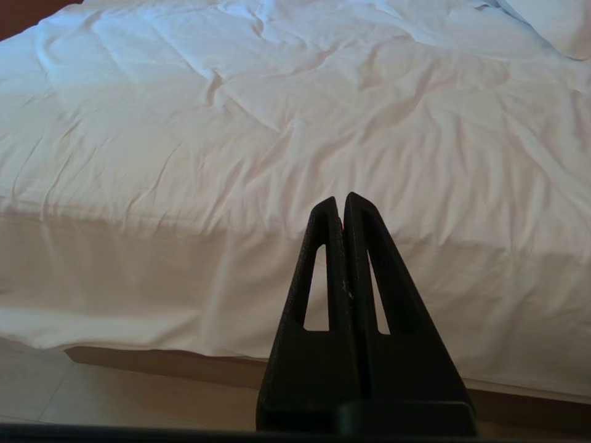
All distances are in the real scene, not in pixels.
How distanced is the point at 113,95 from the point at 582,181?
622mm

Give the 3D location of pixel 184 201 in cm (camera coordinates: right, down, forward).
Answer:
(-12.3, -2.2, 45.0)

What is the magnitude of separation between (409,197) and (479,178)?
0.08 m

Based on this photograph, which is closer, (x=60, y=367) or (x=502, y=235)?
(x=502, y=235)

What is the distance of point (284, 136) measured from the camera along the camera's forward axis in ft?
1.64

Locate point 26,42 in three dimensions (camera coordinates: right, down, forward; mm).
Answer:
(-510, -341, 771)

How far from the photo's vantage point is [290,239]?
0.43 metres

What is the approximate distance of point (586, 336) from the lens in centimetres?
41.5

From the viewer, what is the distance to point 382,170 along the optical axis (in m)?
0.45

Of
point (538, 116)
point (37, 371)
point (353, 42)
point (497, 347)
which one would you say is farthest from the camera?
point (37, 371)

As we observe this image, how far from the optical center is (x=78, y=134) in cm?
52.6

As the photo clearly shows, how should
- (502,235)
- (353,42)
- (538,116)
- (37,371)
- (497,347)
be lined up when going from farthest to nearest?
1. (37,371)
2. (353,42)
3. (538,116)
4. (497,347)
5. (502,235)

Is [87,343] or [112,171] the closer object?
[112,171]

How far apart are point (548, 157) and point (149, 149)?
1.544ft

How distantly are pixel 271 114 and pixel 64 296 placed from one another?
39.6 centimetres

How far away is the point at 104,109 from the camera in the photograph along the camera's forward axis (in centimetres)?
56.9

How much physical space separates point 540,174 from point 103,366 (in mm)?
915

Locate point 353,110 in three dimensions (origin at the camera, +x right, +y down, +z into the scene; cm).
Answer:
(7.7, -14.9, 53.5)

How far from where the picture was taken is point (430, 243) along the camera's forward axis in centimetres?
40.5

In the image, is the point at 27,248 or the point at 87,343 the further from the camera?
the point at 87,343

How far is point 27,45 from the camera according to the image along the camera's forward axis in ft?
2.49

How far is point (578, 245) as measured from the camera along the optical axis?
15.01 inches

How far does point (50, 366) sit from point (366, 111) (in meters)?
0.88
